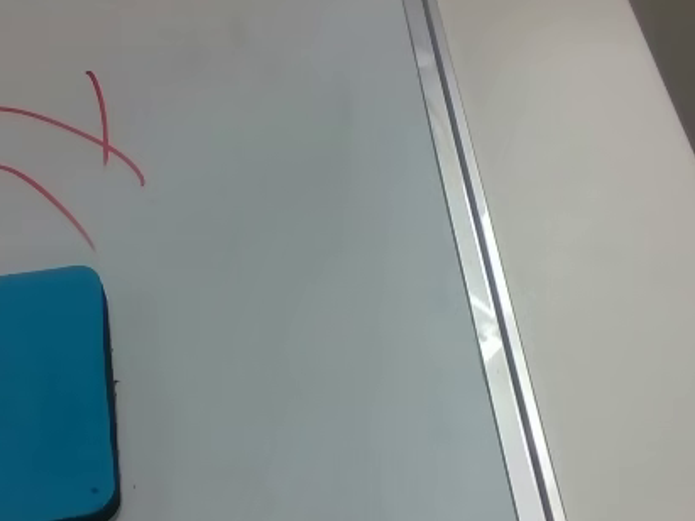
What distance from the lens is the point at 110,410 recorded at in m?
0.40

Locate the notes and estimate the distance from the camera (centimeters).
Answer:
[61,126], 52.7 centimeters

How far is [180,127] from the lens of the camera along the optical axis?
0.53 m

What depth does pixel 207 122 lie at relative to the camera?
53.4 cm

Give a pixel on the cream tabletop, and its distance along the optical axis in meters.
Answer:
(623, 246), 0.492 meters

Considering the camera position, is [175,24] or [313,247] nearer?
[313,247]

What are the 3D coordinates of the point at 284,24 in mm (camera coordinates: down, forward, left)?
(-133, 590, 35)

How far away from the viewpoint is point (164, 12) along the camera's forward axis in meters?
0.59

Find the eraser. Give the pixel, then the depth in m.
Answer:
(39,406), 0.392 m

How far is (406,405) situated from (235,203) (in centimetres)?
13.8

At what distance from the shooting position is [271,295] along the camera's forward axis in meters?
0.46

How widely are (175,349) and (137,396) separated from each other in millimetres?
28

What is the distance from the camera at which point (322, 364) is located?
0.44m

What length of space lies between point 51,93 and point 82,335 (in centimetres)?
18.1

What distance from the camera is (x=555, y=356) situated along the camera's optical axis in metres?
0.45

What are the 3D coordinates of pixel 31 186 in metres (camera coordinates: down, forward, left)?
(-0.035, 0.498, 0.152)

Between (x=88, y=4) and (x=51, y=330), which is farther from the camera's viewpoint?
(x=88, y=4)

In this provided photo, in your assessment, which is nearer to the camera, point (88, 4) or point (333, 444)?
point (333, 444)

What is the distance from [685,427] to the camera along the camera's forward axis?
42.5 cm

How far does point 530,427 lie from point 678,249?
129mm
